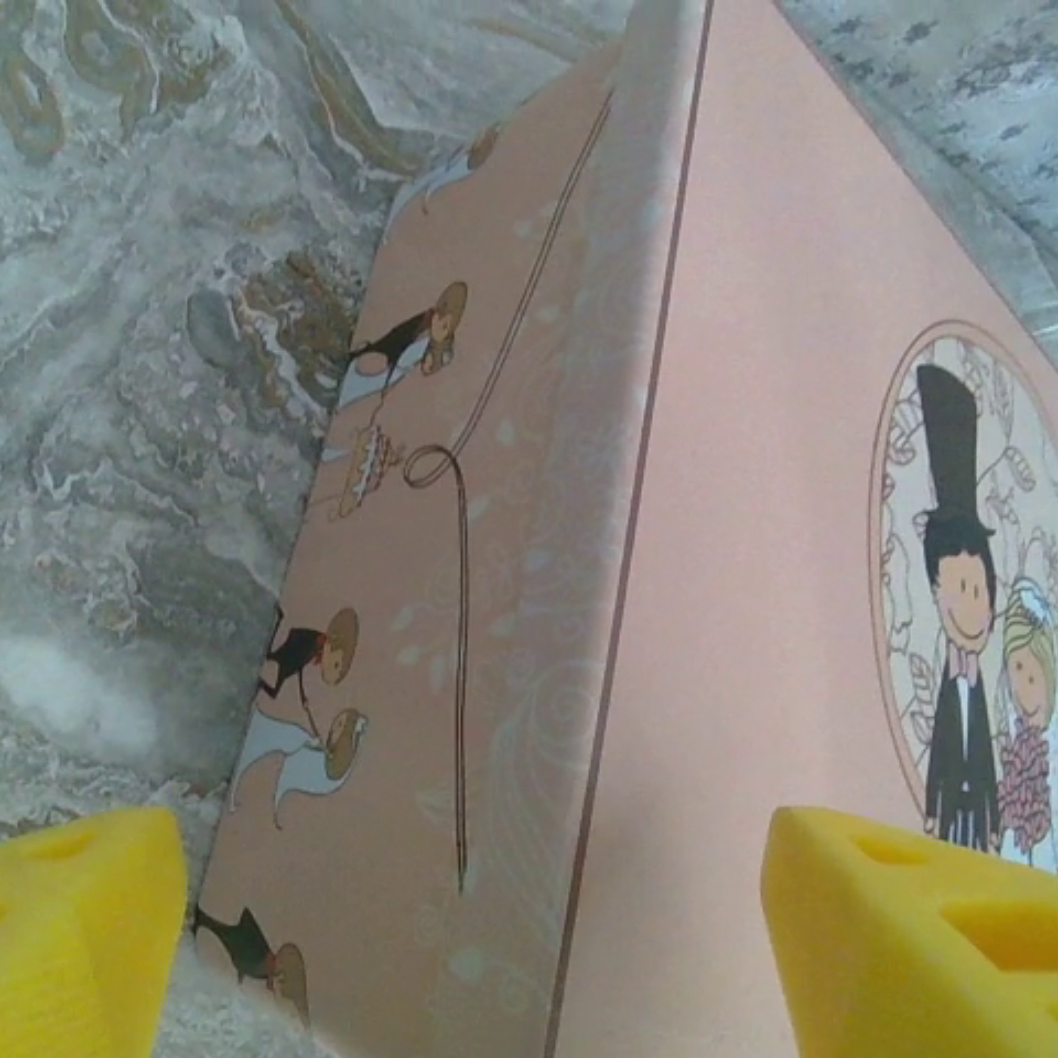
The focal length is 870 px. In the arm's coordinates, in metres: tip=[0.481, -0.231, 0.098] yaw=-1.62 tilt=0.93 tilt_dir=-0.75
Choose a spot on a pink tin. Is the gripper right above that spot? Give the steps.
Pink tin: at (803, 554)
Spot straight below the gripper: (182, 801)
Error right in the image ≈ 0.057 m
Error up in the image ≈ 0.038 m
Image right, in the arm's axes = (cos(yaw), sin(yaw)) = (cos(-1.62), sin(-1.62)) = (-0.049, -0.999)
Image up, in the arm's axes = (-sin(yaw), cos(yaw)) = (0.999, -0.049)
Move = error right × image right + error up × image up = 0.057 × (-0.049, -0.999) + 0.038 × (0.999, -0.049) = (0.035, -0.059) m
Goal = tip + move = (0.481, -0.231) + (0.035, -0.059) = (0.516, -0.290) m
Distance to move = √(0.035² + (-0.059)²) = 0.069 m
Lined up (within 0.02 m)? 0.069 ≥ 0.02, so no
